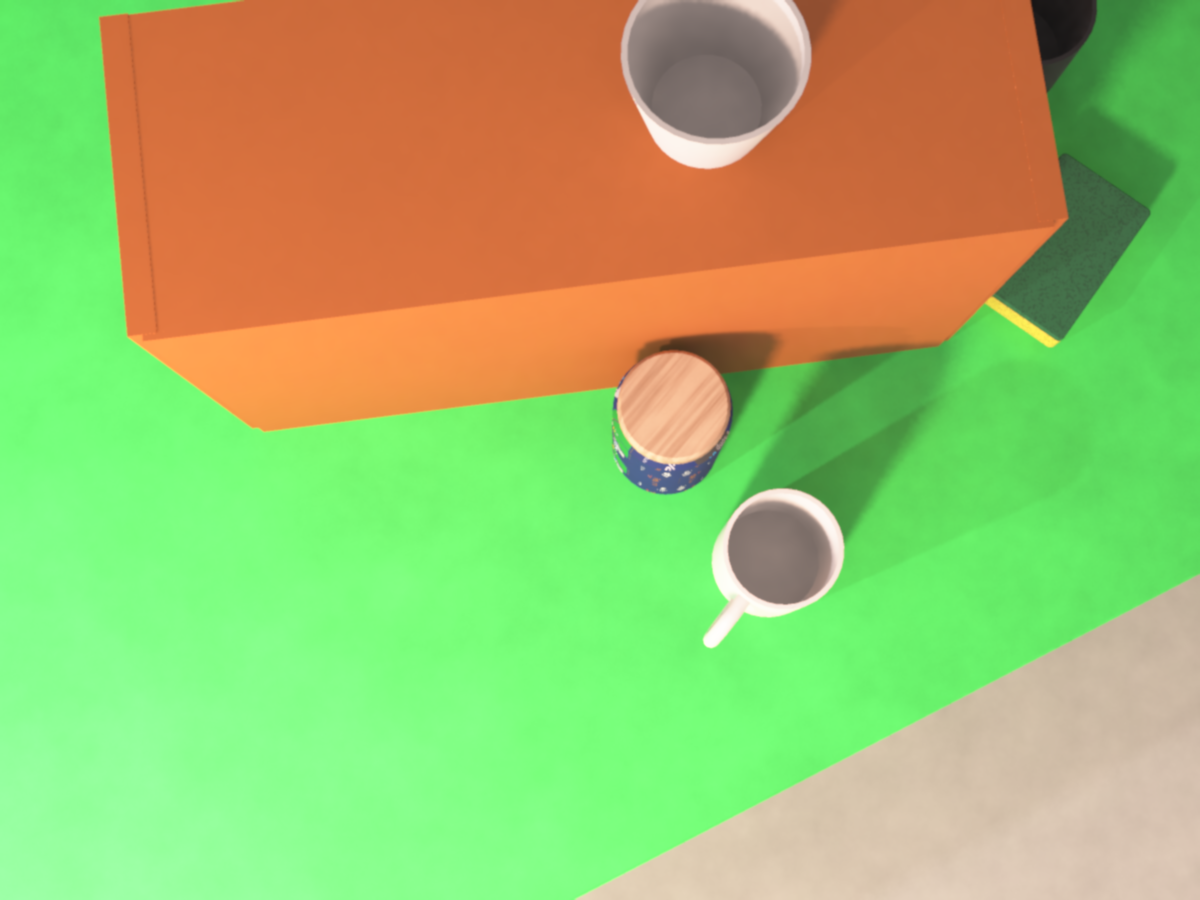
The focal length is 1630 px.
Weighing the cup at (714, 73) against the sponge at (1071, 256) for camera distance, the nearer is the cup.
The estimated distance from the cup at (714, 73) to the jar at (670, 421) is 0.222 metres.
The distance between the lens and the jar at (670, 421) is 0.984 metres.
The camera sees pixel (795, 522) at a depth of 1.124 metres.
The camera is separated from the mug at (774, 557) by 1.120 metres.
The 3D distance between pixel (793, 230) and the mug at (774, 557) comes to 0.331 metres.
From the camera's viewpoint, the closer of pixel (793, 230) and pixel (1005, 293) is pixel (793, 230).
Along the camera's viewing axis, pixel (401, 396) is 1.075 metres out.
